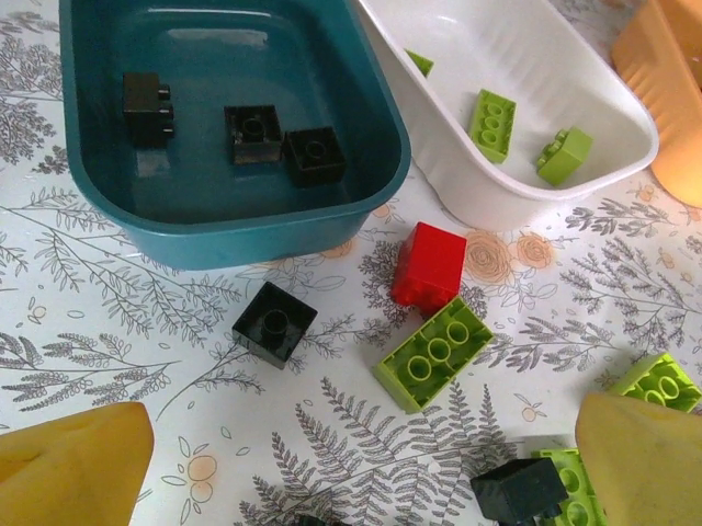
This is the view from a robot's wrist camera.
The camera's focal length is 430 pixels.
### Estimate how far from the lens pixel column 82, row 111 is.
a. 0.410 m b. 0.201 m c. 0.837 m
b. 0.201 m

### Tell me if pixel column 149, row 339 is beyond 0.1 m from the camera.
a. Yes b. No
a. Yes

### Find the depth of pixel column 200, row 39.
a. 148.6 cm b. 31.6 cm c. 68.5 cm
b. 31.6 cm

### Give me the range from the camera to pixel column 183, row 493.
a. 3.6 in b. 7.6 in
b. 7.6 in

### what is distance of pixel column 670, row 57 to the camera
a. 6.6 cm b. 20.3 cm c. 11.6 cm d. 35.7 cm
d. 35.7 cm

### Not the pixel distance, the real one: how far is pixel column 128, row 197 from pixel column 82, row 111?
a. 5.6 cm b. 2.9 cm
a. 5.6 cm

